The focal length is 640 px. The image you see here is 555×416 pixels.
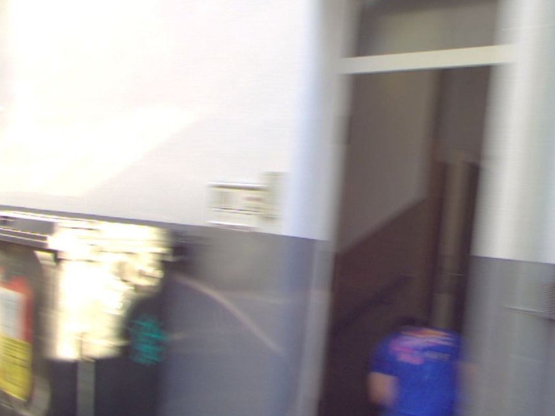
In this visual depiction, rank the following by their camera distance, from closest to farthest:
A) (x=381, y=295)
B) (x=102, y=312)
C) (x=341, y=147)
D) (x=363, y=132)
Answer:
(x=102, y=312)
(x=341, y=147)
(x=381, y=295)
(x=363, y=132)

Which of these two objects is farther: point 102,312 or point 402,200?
point 402,200

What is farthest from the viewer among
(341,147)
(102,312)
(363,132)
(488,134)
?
(488,134)

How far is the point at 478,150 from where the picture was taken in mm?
5865

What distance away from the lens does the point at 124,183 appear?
4.43m

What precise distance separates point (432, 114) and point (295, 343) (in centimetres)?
217

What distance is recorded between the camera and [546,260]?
2415mm

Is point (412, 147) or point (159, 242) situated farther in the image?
point (412, 147)

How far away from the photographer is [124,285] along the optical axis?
3.45 metres

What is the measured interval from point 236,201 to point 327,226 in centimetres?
52

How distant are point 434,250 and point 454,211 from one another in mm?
353

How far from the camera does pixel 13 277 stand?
3573 millimetres

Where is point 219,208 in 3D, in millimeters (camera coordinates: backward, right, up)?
(-3803, -312, -7)

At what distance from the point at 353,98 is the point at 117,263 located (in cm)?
156

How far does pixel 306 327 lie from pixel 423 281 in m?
1.53

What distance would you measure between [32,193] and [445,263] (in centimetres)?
317

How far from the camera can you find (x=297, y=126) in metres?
3.46

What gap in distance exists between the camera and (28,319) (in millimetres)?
3440

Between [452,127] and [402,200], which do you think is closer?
[402,200]

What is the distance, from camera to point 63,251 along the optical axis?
129 inches

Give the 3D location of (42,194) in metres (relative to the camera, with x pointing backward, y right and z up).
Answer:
(-5.06, -1.61, 0.07)

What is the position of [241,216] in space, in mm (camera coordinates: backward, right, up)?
(-3643, -181, -45)

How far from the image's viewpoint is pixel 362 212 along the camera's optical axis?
512 cm
